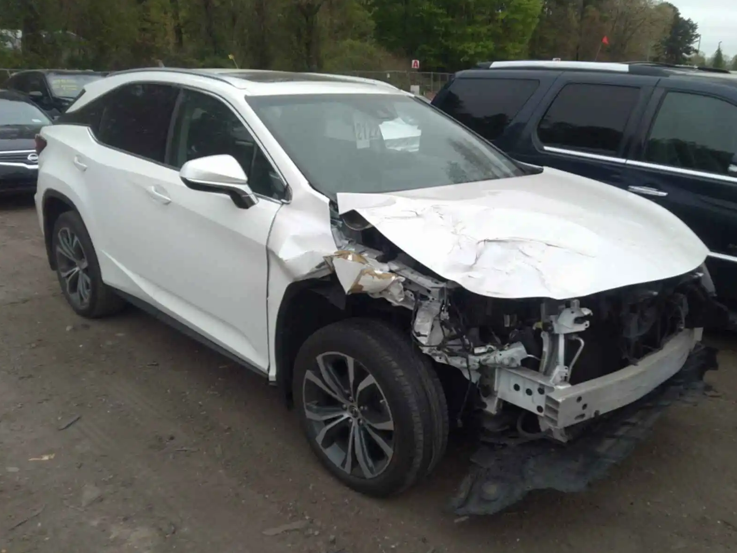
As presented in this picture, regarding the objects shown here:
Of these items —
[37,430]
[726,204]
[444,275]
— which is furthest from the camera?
[726,204]

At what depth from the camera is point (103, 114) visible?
511 cm

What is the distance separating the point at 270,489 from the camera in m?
3.47

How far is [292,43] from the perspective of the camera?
92.8ft

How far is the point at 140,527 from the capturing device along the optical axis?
3203 millimetres

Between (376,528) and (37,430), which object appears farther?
(37,430)

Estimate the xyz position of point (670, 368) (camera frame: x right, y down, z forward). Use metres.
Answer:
(1.41, 0.43, 3.35)

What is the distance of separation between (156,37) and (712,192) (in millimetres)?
26340

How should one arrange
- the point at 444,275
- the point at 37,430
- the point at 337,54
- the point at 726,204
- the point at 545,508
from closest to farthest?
1. the point at 444,275
2. the point at 545,508
3. the point at 37,430
4. the point at 726,204
5. the point at 337,54

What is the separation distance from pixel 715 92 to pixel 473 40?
49.6 metres

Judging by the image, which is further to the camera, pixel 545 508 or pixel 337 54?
pixel 337 54

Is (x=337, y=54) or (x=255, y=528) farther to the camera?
(x=337, y=54)

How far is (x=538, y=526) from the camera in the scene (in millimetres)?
3205

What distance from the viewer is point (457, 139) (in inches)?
176

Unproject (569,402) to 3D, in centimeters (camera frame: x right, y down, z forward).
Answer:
(76, 48, 273)

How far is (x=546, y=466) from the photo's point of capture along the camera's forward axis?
9.62ft

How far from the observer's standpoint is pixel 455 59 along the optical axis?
2064 inches

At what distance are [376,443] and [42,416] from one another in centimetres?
205

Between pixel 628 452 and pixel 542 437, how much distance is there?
0.40 metres

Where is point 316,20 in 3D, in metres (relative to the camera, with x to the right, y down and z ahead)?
(-1.89, -9.38, 27.18)

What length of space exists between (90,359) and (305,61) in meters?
24.6

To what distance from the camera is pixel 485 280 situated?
2.75m

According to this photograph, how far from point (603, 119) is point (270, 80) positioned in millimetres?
2661
